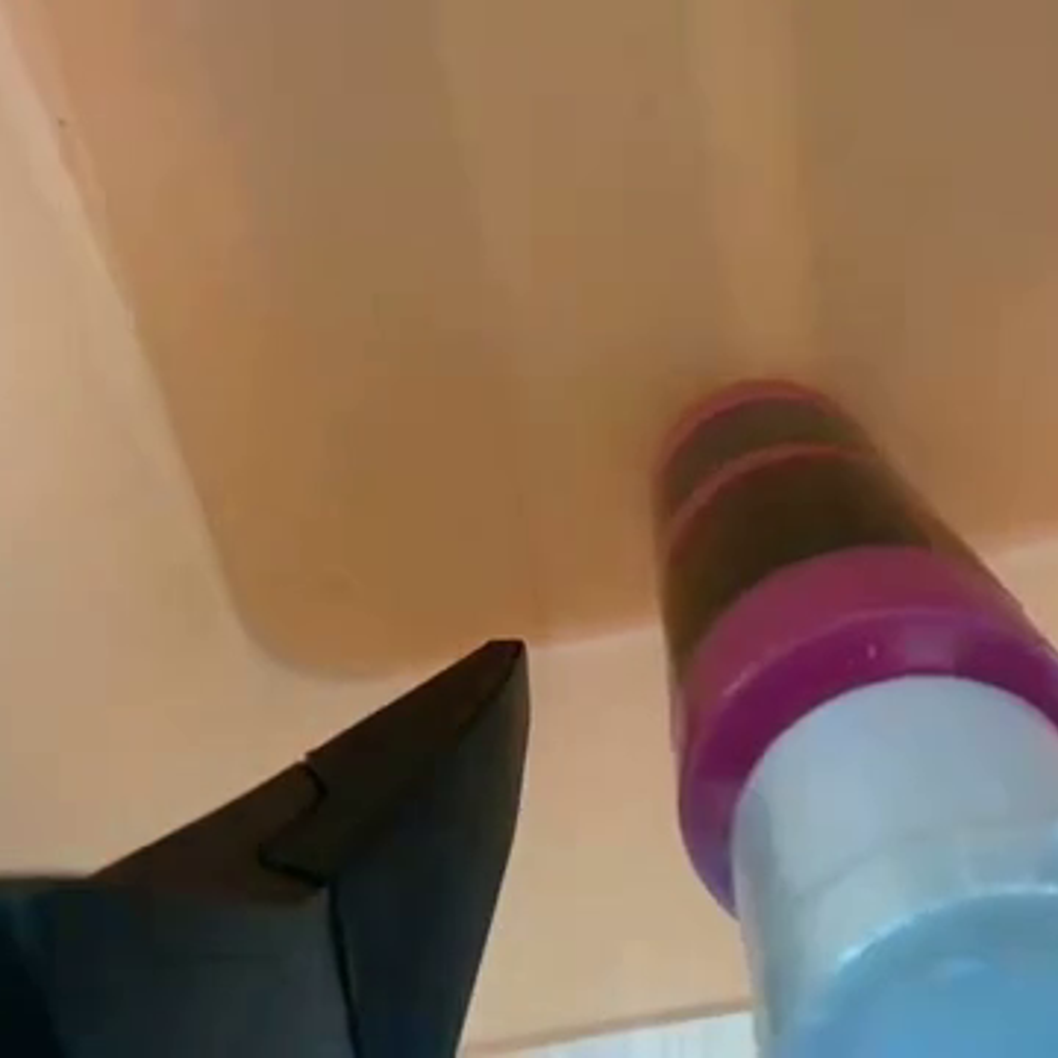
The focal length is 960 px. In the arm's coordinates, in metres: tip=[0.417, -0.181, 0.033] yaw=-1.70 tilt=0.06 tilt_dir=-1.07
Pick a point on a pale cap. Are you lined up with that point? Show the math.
Pale cap: at (862, 724)
Where the gripper would land: (719, 553)
Gap right in the picture ≈ 0.002 m
Gap up in the picture ≈ 0.017 m (measured parallel to the ground, though from here the point appears below the landing spot)
Picture right, in the arm's axes = (cos(yaw), sin(yaw)) = (cos(-1.70), sin(-1.70)) = (-0.129, -0.992)
Picture up, in the arm's axes = (-sin(yaw), cos(yaw)) = (0.992, -0.129)
Move = gap right × picture right + gap up × picture up = 0.002 × (-0.129, -0.992) + 0.017 × (0.992, -0.129) = (0.017, -0.004) m
Goal = tip + move = (0.417, -0.181) + (0.017, -0.004) = (0.434, -0.185) m
Distance to move = √(0.017² + (-0.004)²) = 0.017 m
Lined up (within 0.02 m)? 0.017 < 0.02, so yes
